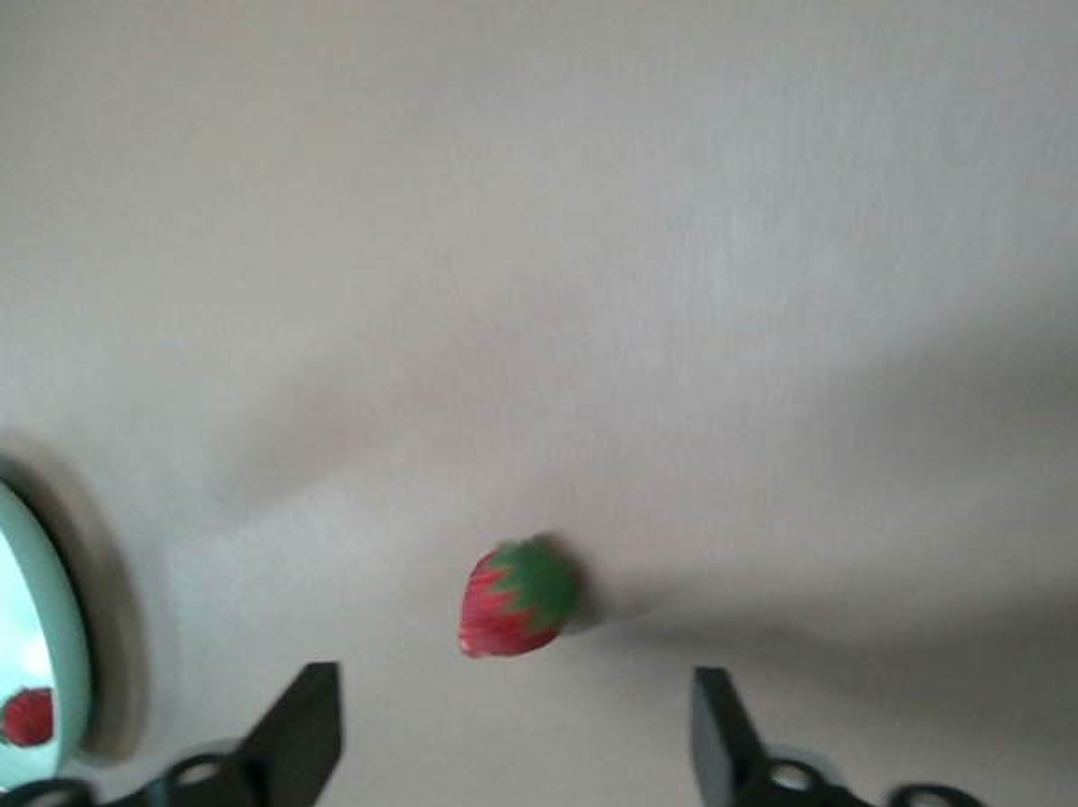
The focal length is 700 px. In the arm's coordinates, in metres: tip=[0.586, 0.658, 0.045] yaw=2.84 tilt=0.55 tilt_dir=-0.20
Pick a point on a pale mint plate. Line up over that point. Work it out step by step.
Pale mint plate: pixel (47, 649)
Spot straight below the gripper: (614, 617)
Gap right in the picture ~ -0.284 m
Gap up in the picture ~ -0.066 m
Picture right, in the arm's axes = (cos(yaw), sin(yaw)) = (cos(2.84), sin(2.84)) = (-0.955, 0.297)
Picture up, in the arm's axes = (-sin(yaw), cos(yaw)) = (-0.297, -0.955)
Move = gap right * picture right + gap up * picture up = -0.284 * (-0.955, 0.297) + (-0.066) * (-0.297, -0.955) = (0.291, -0.021) m
Target = tip + move = (0.586, 0.658) + (0.291, -0.021) = (0.877, 0.637) m
Length of the move = sqrt(0.291**2 + (-0.021)**2) = 0.292 m
Already lined up (within 0.02 m)? 0.292 >= 0.02, so no
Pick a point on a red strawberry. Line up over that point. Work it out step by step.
Red strawberry: pixel (24, 726)
Spot straight below the gripper: (614, 617)
Gap right in the picture ~ -0.342 m
Gap up in the picture ~ -0.128 m
Picture right, in the arm's axes = (cos(yaw), sin(yaw)) = (cos(2.84), sin(2.84)) = (-0.955, 0.297)
Picture up, in the arm's axes = (-sin(yaw), cos(yaw)) = (-0.297, -0.955)
Move = gap right * picture right + gap up * picture up = -0.342 * (-0.955, 0.297) + (-0.128) * (-0.297, -0.955) = (0.365, 0.021) m
Target = tip + move = (0.586, 0.658) + (0.365, 0.021) = (0.951, 0.679) m
Length of the move = sqrt(0.365**2 + 0.021**2) = 0.366 m
Already lined up (within 0.02 m)? 0.366 >= 0.02, so no
